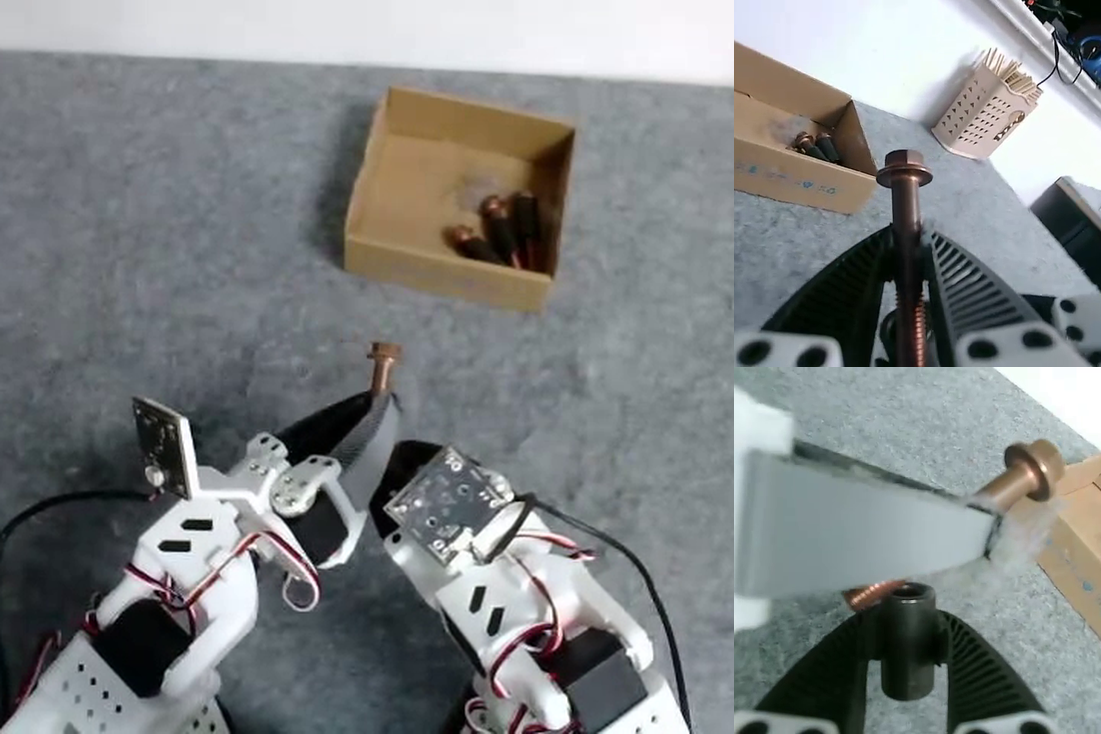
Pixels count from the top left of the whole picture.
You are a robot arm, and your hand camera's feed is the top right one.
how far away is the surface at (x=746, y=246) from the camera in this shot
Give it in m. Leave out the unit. 0.241
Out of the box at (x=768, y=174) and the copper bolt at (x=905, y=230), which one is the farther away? box
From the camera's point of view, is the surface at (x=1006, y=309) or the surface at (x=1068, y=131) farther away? surface at (x=1068, y=131)
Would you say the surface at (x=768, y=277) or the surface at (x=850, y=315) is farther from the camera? surface at (x=768, y=277)
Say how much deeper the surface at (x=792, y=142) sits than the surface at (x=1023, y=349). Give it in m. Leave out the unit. 0.290
